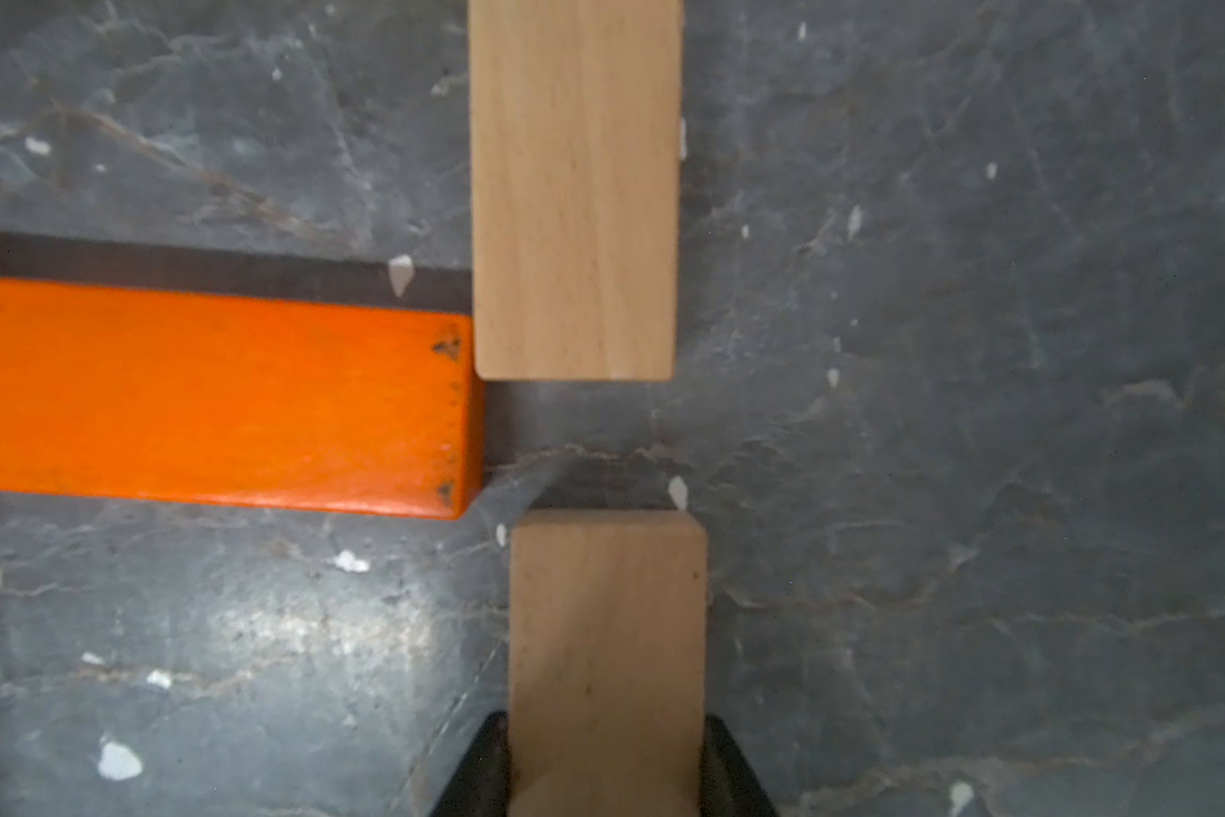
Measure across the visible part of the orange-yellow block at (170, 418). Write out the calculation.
Physical size ≈ 2.8 cm
Edges: (165, 499), (178, 294)
Apparent size = √((178 - 165)² + (499 - 294)²) = 205 px
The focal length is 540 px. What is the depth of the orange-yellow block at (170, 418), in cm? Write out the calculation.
Distance from the camera = focal length · physical size / apparent size = 540 · 2.8 / 205 = 7.4 cm
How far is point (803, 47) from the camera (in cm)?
8.8
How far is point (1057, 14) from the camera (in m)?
0.09
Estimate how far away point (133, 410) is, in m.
0.08
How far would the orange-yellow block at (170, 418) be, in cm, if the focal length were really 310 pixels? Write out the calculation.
Distance from the camera = focal length · physical size / apparent size = 310 · 2.8 / 205 = 4.2 cm
